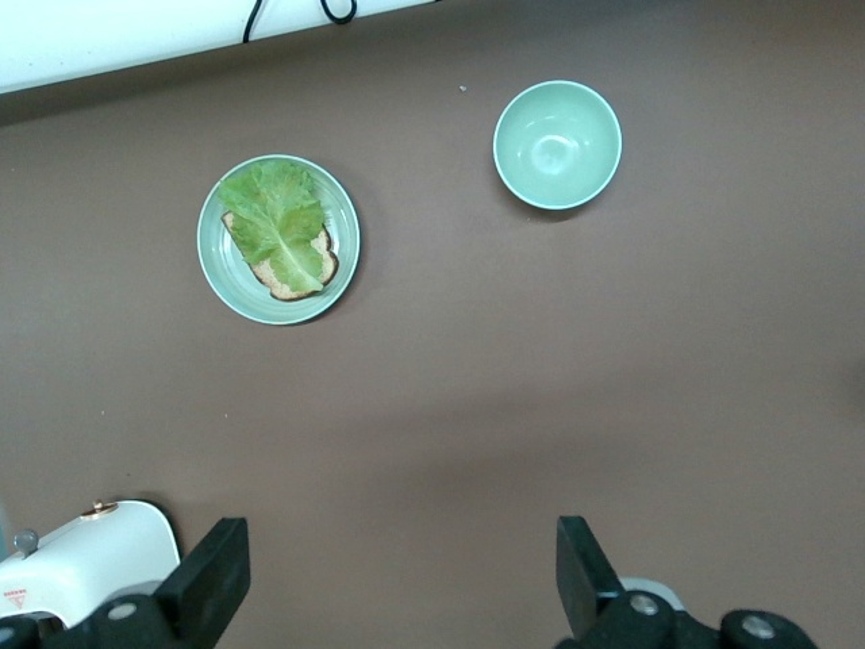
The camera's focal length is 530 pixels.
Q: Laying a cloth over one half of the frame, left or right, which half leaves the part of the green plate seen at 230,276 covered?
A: left
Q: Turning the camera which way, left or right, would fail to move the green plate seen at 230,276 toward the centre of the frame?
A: right
